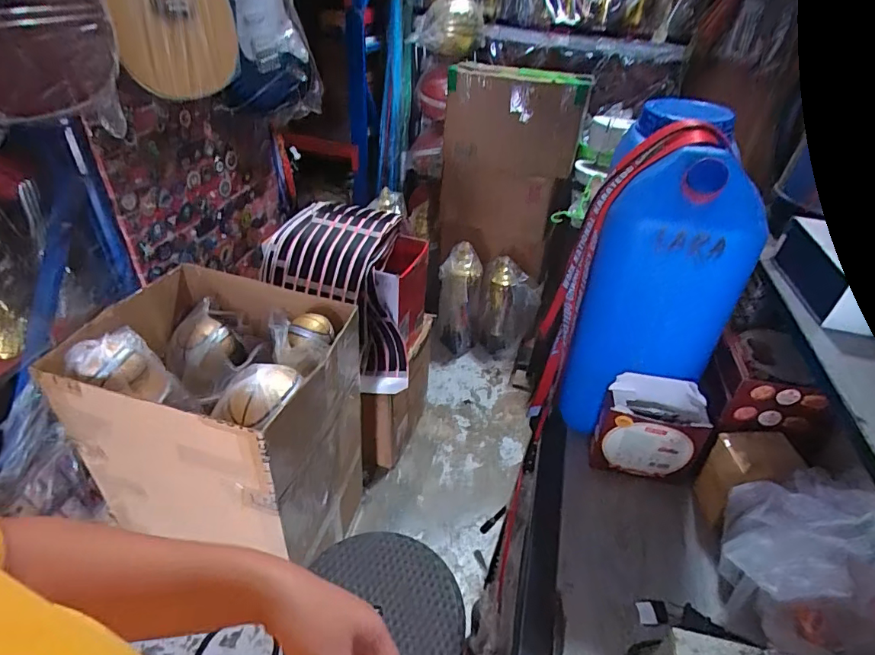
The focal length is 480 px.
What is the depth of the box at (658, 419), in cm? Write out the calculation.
Edge pixels: (594, 429), (712, 429)
True size ≈ 16.3 cm
Size in the image = 712 − 594 = 118 px
Depth = focal length × true size ÷ size in the image = 480 × 16.3 ÷ 118 = 66.3 cm
